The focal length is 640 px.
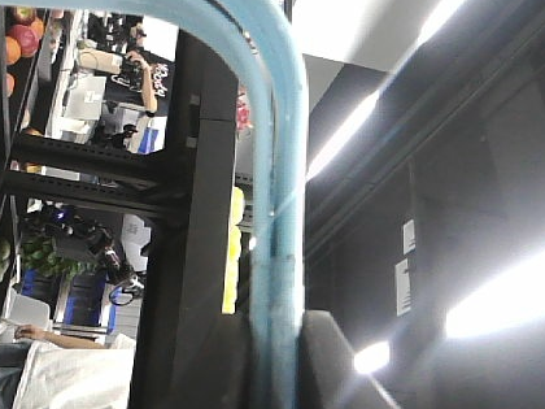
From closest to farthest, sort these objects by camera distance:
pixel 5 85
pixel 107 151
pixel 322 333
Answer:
pixel 322 333, pixel 5 85, pixel 107 151

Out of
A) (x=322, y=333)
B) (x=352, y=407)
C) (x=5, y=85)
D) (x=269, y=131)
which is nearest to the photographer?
(x=352, y=407)

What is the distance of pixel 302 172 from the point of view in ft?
0.409

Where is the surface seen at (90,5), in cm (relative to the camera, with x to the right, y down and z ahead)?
(-4.0, -4.4, 14.1)

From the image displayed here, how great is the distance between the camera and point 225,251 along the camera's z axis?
1510 mm

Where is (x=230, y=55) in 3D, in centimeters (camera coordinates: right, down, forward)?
(-0.8, -3.0, 12.7)

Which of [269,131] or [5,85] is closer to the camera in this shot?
[269,131]

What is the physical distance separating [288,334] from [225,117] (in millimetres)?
1587

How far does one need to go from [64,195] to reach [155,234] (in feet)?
1.167

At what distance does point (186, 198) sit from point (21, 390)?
1.247 metres

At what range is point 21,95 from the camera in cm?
182.3

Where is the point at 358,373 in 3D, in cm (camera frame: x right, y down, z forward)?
(1.3, 2.5, 9.4)

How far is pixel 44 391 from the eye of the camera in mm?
2604

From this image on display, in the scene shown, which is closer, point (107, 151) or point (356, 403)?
point (356, 403)

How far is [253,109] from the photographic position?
130 millimetres

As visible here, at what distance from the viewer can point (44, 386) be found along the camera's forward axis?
261.1 centimetres

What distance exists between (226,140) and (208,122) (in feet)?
0.244

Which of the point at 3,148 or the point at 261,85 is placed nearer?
the point at 261,85

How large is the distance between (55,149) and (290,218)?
1.871 m

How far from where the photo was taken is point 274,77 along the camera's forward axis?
116 mm

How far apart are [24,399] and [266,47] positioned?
277.5cm

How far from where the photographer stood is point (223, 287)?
146.6cm

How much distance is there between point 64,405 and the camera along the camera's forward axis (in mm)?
2607
